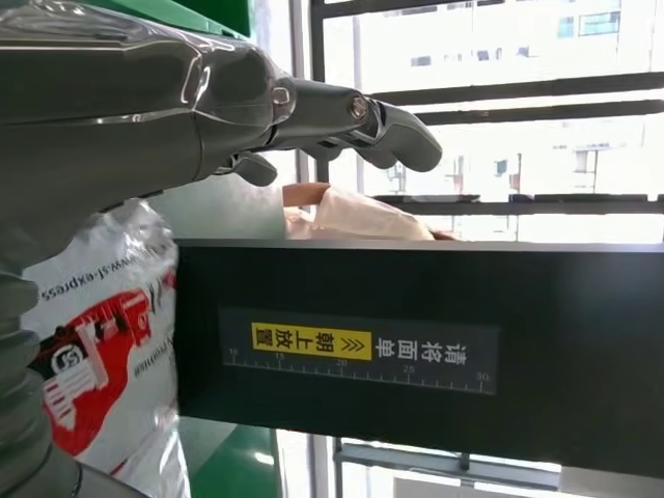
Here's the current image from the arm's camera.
Q: Say the depth of the point at (423, 269). Measure in m. Roughly is fine. Format: JSON
A: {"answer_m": 0.28}
Q: What's the distance from my viewpoint to the post at pixel (472, 352) (m)? Roughly is fine. Format: JSON
A: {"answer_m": 0.28}
